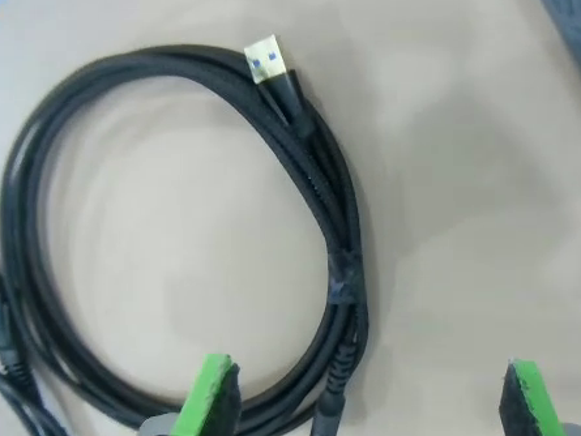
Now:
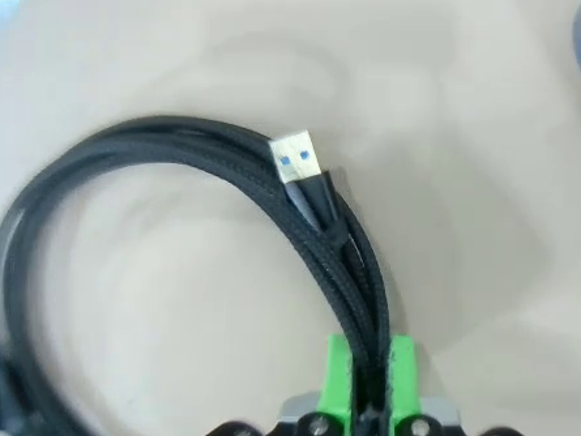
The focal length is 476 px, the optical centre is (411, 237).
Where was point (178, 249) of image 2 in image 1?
[161, 159]
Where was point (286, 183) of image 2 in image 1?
[258, 83]
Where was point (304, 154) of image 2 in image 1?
[272, 56]
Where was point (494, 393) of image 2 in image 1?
[456, 310]
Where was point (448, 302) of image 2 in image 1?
[408, 211]
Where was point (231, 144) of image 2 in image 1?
[211, 58]
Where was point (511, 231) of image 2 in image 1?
[469, 143]
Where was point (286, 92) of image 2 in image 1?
[262, 13]
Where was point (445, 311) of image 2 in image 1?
[406, 220]
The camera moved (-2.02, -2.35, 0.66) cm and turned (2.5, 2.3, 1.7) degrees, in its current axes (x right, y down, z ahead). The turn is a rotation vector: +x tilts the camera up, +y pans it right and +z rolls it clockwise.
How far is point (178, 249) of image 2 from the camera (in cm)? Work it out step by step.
Same point in image 1: (161, 159)
Lens distortion: too large to triangulate
Estimated depth ≈ 14.8 cm
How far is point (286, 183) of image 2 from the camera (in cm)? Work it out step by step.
Same point in image 1: (258, 83)
Lens distortion: too large to triangulate
Estimated depth ≈ 12.8 cm
